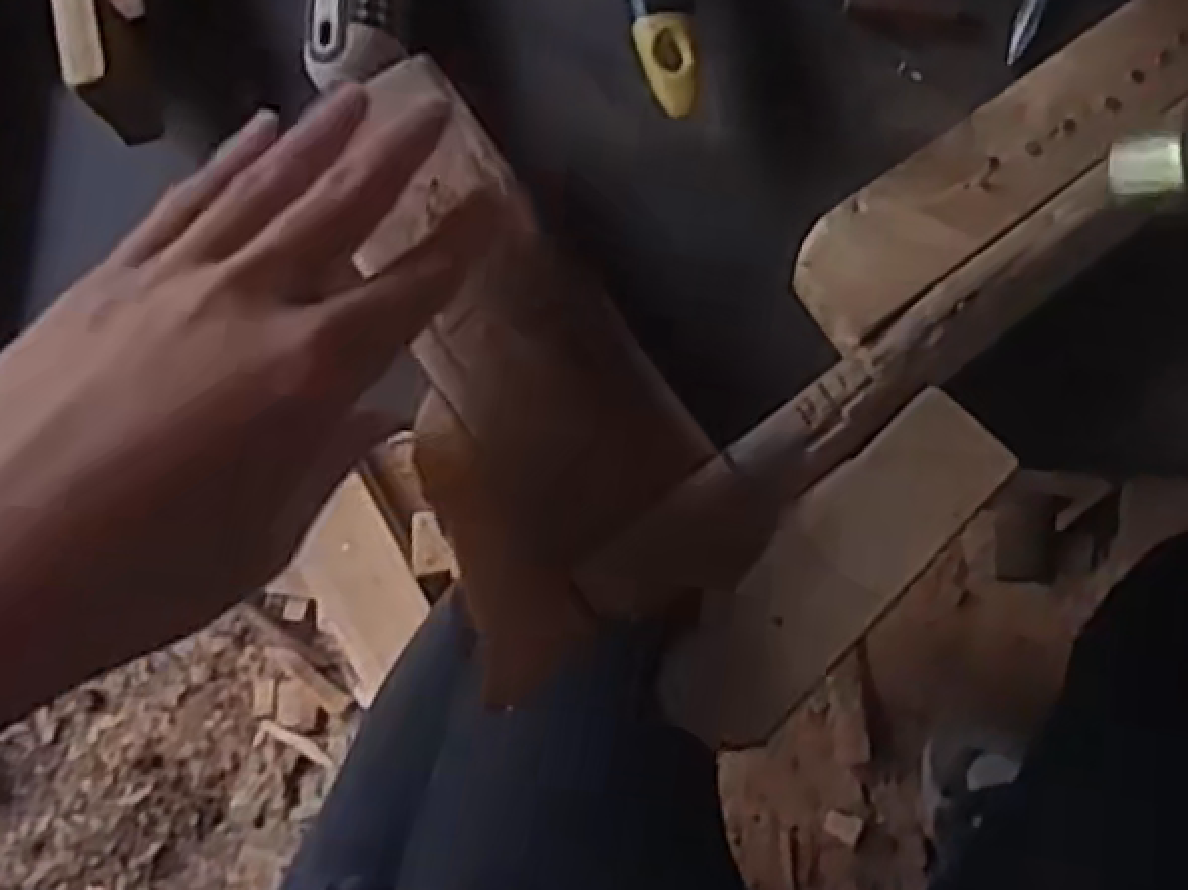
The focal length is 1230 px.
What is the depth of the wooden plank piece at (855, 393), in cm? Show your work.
Edges: (608, 615), (1115, 195)
Real size ≈ 19.9 cm
Size in pixels = sqrt((1115 - 608)^2 + (615 - 195)^2) = 658 px
Depth = focal length * real size / size in pixels = 1230 * 19.9 / 658 = 37.2 cm
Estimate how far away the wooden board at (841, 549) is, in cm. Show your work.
Edges: (971, 416), (683, 729)
Real size ≈ 12.4 cm
Size in pixels = sqrt((971 - 683)^2 + (729 - 416)^2) = 425 px
Depth = focal length * real size / size in pixels = 1230 * 12.4 / 425 = 35.9 cm
